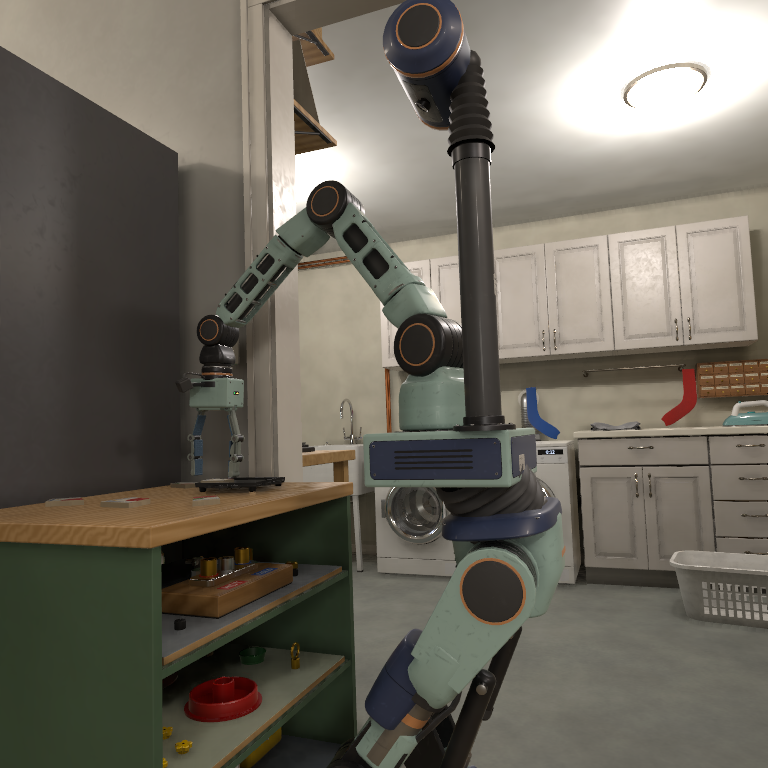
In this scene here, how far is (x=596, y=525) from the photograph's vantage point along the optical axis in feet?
11.95

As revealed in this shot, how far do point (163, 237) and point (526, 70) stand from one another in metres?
1.81

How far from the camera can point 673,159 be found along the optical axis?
350.1cm

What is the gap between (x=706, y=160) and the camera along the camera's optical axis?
11.583ft

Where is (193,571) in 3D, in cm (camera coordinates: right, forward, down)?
(-39.1, 126.3, 38.4)

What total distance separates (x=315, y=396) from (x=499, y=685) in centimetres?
404.5

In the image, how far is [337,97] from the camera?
8.958ft

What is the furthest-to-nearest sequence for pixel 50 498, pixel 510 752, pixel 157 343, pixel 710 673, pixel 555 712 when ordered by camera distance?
pixel 710 673 → pixel 555 712 → pixel 510 752 → pixel 157 343 → pixel 50 498

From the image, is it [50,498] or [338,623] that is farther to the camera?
[338,623]

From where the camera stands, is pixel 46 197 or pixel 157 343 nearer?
pixel 46 197

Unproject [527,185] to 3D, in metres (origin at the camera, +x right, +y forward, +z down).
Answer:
(0.887, 3.807, -1.226)

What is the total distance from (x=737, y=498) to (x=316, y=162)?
116.35 inches

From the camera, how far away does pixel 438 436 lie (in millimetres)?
885

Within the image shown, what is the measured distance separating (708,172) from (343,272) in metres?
2.66

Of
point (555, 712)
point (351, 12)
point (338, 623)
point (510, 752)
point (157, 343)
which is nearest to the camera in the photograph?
point (338, 623)

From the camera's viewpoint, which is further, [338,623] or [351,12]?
[351,12]

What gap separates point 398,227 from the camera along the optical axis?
4.51m

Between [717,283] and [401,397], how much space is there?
11.222 feet

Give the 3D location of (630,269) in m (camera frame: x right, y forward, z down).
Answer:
(1.571, 3.926, -0.730)

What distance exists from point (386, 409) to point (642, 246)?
2.11 m

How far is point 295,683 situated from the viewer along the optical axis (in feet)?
3.90

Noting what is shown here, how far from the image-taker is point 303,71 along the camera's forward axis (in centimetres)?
202.0

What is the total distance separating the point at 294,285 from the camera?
1.62 metres
